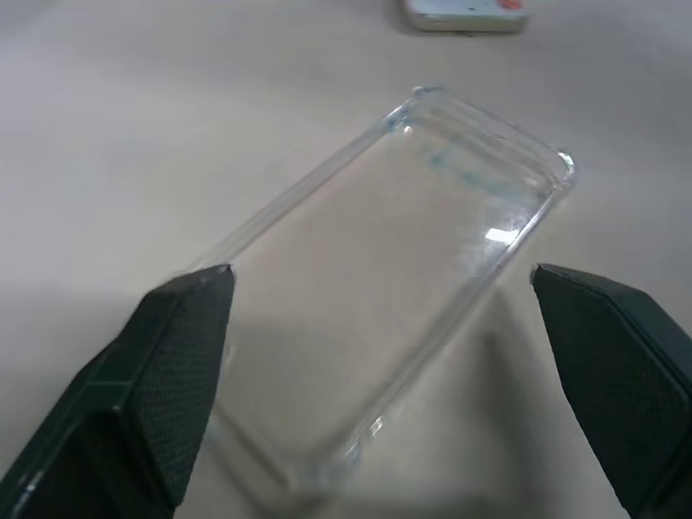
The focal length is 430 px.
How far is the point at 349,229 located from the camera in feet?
0.408

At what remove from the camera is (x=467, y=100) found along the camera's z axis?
15.5 centimetres

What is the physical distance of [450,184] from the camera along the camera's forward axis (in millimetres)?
137

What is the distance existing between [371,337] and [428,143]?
0.075 meters

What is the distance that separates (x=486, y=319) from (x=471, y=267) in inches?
0.63

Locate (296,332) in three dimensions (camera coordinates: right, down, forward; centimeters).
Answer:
(-1.2, 1.8, 10.6)

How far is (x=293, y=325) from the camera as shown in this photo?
0.107m

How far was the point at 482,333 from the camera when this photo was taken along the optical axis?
4.24 inches

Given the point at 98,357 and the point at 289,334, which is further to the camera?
the point at 289,334

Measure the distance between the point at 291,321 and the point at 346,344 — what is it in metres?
0.015

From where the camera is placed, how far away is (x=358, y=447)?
9.2 cm

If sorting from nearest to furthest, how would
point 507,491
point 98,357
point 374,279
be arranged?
point 98,357 → point 507,491 → point 374,279

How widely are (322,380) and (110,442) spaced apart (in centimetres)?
5.1

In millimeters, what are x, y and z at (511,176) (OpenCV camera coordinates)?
(54, -27, 139)

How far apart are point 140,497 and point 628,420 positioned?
7.5cm

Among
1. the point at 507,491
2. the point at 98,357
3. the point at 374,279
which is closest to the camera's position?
the point at 98,357

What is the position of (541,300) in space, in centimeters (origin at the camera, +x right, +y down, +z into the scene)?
(4.2, 0.8, 9.2)

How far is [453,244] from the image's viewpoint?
12.3 centimetres

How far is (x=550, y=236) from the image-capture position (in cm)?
12.5

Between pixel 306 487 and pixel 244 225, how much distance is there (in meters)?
0.069

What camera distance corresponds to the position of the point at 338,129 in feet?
0.471

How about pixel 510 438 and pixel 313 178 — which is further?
pixel 313 178

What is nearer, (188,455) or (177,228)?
(188,455)
